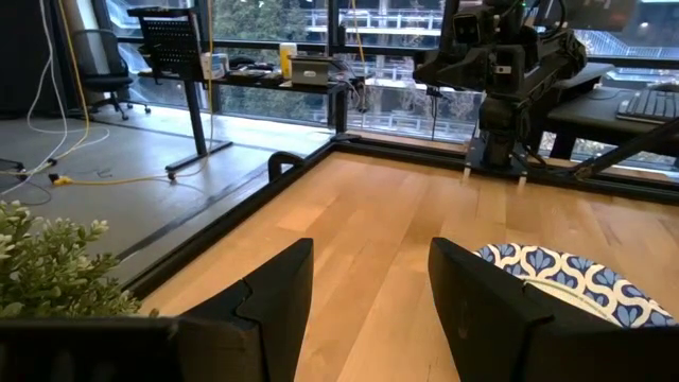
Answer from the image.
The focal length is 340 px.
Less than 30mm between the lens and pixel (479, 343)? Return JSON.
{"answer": false}
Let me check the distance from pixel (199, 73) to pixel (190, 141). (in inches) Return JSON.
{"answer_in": 46.6}
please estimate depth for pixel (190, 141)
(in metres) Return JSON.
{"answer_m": 3.141}
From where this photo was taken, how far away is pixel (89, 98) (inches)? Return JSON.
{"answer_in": 135.1}
